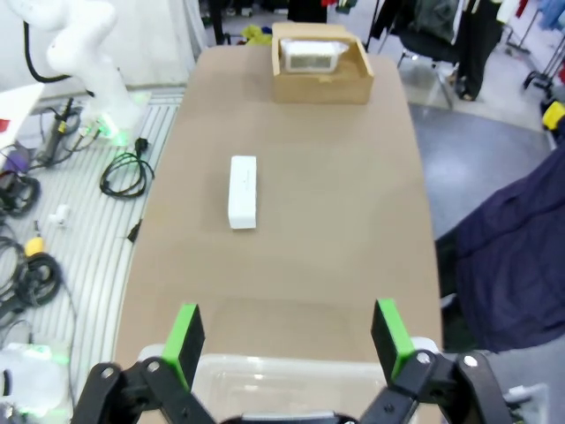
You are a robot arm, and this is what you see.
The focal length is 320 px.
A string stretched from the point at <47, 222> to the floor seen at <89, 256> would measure 8.5 in.
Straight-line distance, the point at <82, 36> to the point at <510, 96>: 122.2 in.
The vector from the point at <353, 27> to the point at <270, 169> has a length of 93.2 in.
